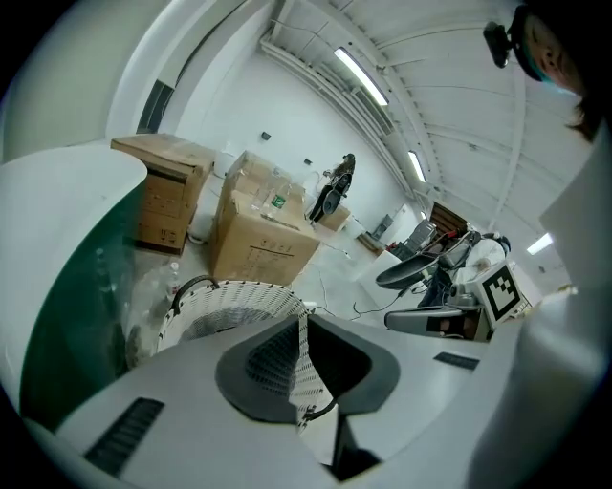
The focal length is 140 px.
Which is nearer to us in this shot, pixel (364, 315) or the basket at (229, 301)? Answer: the basket at (229, 301)
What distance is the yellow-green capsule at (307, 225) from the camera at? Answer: I can't see the yellow-green capsule here.
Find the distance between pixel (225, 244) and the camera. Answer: ~62.6 centimetres
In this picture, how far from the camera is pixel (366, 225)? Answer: ~478.3 centimetres
